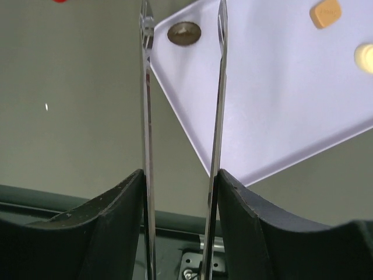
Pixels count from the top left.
- After going 8 cm forward, am I still short of the tan chocolate at (x=325, y=12)?
- yes
- gripper to the tan chocolate at (x=325, y=12): go left or go right?
- right
- For alignment with the lilac board at (x=280, y=93), is a left correction of the hand required?
- no
